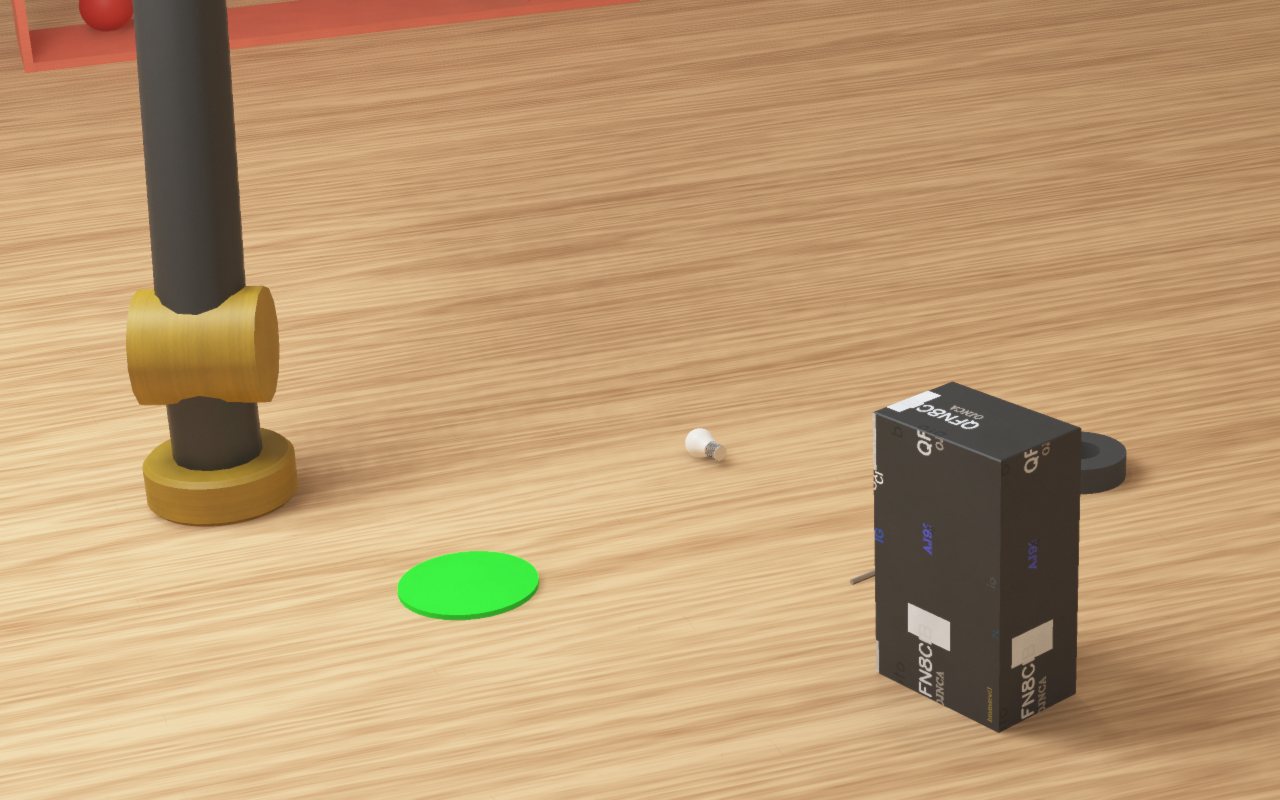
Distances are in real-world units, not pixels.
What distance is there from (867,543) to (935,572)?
238 millimetres

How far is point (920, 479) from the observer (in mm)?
1394

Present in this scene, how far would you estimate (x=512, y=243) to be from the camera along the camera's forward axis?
2.279 meters

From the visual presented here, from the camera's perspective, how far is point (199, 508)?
1.714 m

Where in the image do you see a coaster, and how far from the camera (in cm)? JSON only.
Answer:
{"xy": [468, 585], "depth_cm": 160.6}

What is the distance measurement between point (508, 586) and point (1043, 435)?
1.339 feet

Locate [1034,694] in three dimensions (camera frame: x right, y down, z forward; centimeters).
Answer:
(23.2, 17.3, 141.4)

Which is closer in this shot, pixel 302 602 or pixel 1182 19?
pixel 302 602

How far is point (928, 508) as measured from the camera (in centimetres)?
139.6

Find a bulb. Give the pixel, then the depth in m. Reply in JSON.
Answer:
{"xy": [704, 445], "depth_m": 1.776}

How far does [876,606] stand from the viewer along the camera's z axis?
4.785 feet

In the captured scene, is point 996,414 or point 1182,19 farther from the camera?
point 1182,19

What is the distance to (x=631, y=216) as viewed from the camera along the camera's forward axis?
2337mm

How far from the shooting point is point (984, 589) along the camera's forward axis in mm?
1377

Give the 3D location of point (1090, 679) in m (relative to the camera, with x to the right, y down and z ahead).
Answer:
(0.272, 0.169, 1.456)

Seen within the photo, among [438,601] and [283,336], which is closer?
[438,601]

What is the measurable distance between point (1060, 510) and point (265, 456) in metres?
0.629

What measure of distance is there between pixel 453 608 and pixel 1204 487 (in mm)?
540

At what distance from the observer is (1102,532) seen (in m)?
1.642
